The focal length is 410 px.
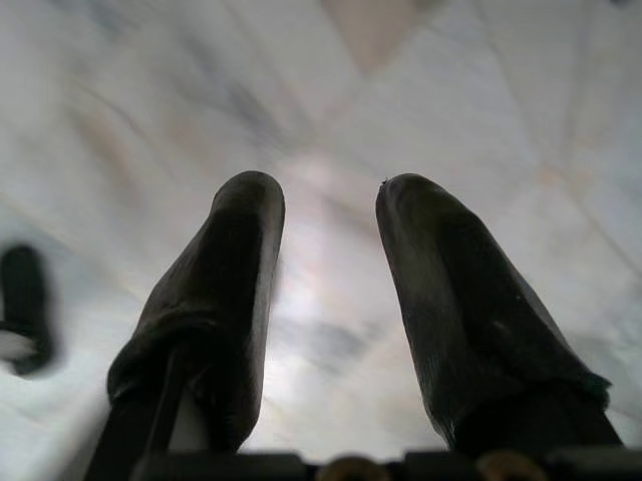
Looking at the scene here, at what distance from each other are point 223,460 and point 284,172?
580 mm

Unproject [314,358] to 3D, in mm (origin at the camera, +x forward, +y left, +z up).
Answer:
(667, 11, -206)

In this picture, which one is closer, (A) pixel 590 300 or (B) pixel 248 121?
(B) pixel 248 121

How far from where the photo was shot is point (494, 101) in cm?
78.8

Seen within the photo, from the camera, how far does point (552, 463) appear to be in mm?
61

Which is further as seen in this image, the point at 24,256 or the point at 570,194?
the point at 570,194

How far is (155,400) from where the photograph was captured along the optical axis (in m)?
0.08

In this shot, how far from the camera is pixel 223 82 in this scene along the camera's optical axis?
0.60 meters

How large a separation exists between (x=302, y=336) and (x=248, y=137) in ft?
1.07

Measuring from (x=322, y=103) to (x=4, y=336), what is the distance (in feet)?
1.82

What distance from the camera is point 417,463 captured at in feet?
0.20

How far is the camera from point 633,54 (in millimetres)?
831

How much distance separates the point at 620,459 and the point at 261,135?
600 mm

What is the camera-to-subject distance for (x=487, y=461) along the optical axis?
6.3 centimetres

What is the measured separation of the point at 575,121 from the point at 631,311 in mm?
408

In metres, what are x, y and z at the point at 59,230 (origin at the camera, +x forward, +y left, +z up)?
(0.580, 0.376, 0.004)

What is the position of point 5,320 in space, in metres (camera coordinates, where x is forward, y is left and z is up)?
(0.554, 0.434, -0.119)

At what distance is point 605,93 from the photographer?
0.82m

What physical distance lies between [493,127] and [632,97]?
1.036ft

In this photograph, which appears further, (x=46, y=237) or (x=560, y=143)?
(x=560, y=143)

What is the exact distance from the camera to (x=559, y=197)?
80.4 cm
